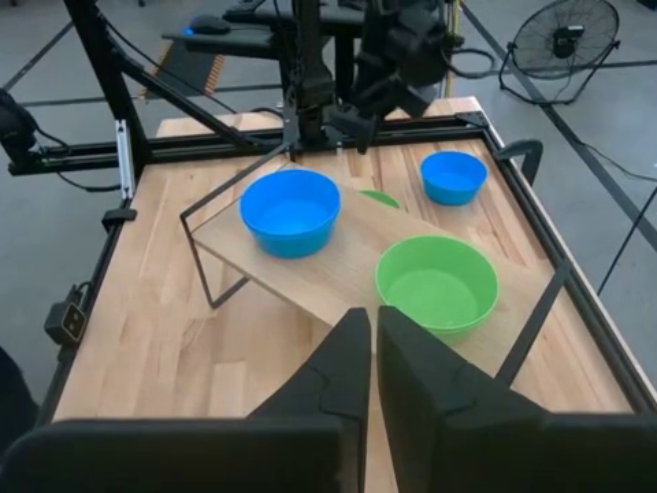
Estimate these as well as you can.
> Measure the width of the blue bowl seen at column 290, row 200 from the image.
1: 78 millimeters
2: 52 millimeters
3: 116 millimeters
3
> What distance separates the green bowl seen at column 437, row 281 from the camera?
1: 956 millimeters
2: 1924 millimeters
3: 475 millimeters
3
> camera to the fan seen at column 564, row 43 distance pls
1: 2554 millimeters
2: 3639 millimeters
1
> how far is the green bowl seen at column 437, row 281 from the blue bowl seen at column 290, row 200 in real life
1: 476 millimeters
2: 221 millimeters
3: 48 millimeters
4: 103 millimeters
2
